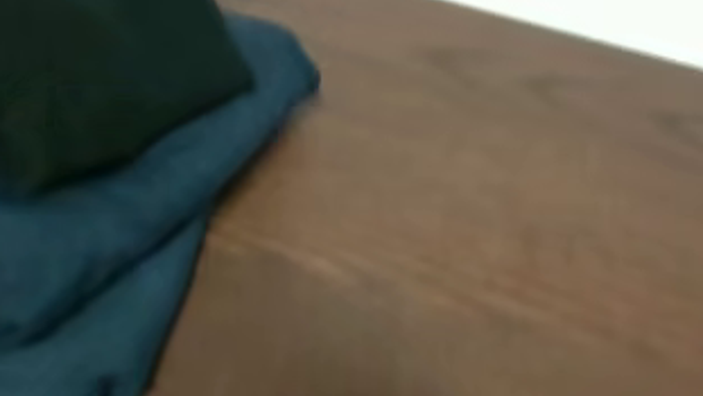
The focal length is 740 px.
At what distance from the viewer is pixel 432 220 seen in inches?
18.28

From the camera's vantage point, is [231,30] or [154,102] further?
[231,30]

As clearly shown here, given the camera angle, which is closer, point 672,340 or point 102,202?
point 102,202

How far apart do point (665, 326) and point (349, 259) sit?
194 millimetres

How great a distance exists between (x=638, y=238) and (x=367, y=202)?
18.3 centimetres

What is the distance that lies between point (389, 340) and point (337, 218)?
0.300ft

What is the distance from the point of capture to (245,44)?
0.46 metres

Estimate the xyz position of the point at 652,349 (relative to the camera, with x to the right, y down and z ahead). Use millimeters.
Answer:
(175, 88, 410)

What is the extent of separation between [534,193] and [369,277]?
0.14m

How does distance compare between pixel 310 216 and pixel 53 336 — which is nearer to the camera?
pixel 53 336

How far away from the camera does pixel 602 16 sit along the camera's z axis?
63.5cm

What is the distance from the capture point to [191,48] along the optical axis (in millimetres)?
408

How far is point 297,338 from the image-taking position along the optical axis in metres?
0.39

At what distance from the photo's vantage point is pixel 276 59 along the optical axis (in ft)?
1.53

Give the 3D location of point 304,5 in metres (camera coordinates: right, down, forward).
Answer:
(-0.038, -0.162, 0.624)

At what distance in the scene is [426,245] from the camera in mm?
447

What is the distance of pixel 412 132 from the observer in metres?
0.52
